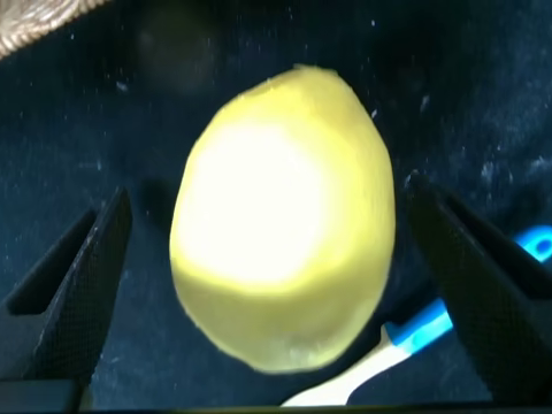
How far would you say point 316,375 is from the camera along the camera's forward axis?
0.631ft

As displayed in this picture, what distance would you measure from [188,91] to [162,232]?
0.056 meters

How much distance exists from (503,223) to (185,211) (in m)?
0.132

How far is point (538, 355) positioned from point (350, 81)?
89 millimetres

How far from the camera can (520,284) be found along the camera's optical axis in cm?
8.8

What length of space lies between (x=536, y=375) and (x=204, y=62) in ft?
0.375

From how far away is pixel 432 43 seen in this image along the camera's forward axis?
0.123 m

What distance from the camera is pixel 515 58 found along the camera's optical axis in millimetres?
128

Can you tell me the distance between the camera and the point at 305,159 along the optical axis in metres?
0.084

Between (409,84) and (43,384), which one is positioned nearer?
(43,384)

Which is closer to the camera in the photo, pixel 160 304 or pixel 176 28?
pixel 176 28

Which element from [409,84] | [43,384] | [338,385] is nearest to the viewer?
[43,384]

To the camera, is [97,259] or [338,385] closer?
[97,259]

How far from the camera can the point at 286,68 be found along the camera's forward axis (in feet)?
0.396

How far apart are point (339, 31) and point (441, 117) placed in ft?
0.155

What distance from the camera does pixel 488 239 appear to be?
0.324 feet

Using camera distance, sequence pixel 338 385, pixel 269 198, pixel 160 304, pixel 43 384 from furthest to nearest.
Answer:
pixel 338 385 > pixel 160 304 > pixel 269 198 > pixel 43 384

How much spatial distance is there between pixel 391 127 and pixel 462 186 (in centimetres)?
4.0

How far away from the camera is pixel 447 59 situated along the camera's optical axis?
12.6cm

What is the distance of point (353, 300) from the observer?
0.094 m

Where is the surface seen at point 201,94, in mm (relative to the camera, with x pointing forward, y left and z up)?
(121, 25, 37)

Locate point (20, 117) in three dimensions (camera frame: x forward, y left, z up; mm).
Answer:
(117, 87, 30)

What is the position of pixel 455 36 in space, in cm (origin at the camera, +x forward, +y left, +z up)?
(12.2, -5.6, 5.4)
